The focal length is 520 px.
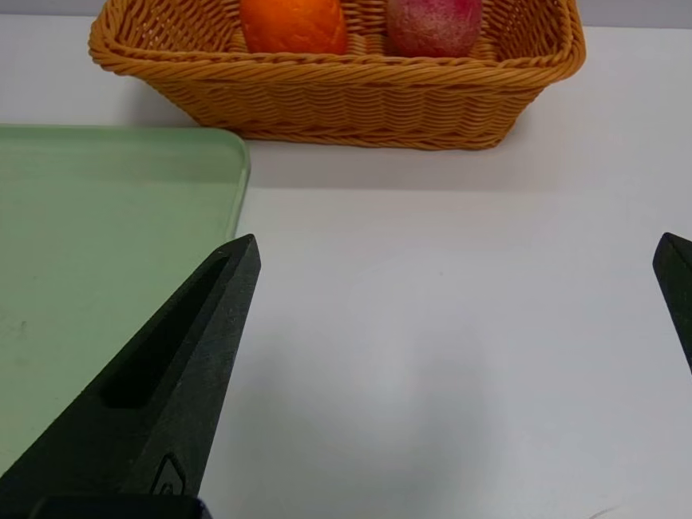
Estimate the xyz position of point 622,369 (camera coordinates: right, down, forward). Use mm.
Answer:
(151, 60, 265)

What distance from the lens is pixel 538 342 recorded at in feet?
0.916

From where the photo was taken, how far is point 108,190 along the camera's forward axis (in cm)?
37.2

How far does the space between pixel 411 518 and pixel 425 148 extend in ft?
0.813

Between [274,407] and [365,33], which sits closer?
[274,407]

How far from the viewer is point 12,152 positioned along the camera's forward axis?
401 millimetres

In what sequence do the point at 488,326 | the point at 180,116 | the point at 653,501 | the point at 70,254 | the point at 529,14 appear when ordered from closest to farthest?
the point at 653,501 < the point at 488,326 < the point at 70,254 < the point at 529,14 < the point at 180,116

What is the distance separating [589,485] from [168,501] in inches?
9.01

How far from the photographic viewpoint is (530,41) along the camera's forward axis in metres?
0.364

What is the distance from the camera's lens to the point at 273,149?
1.282ft

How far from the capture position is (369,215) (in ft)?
1.136

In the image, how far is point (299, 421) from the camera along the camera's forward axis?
26.4 centimetres

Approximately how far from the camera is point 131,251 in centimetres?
33.9

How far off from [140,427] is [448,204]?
0.294 metres

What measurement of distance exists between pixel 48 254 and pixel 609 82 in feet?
1.426

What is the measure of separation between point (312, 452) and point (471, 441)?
7.8 centimetres

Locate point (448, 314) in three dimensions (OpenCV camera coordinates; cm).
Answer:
(6.0, 3.2, 29.6)

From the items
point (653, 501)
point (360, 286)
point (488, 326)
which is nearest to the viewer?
point (653, 501)

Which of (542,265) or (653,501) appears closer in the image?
(653,501)

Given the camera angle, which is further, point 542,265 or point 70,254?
point 70,254

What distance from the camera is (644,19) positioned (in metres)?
0.455

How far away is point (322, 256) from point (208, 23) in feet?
0.773

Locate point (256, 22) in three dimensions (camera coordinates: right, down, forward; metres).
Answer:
(-0.058, -0.158, 0.362)
